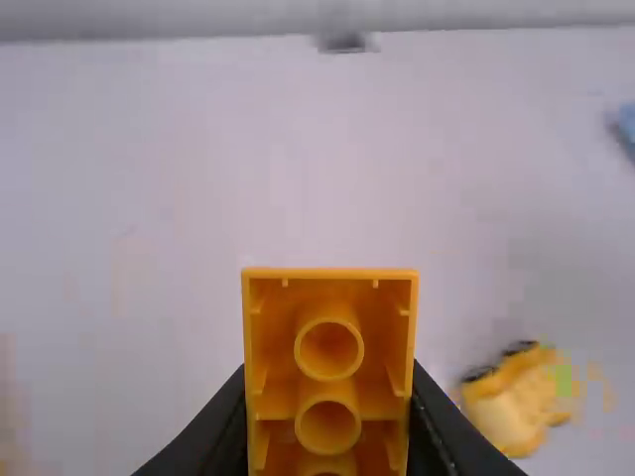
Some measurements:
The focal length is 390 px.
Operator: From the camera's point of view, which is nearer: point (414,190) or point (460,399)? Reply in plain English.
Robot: Comparing how far point (414,190) and point (460,399) are from the camera, the nearer is point (460,399).
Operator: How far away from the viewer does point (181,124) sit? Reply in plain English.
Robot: Measured from the camera, point (181,124) is 33.0 cm away.
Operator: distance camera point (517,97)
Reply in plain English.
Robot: From the viewpoint of this photo, point (517,97) is 49.3 cm away.
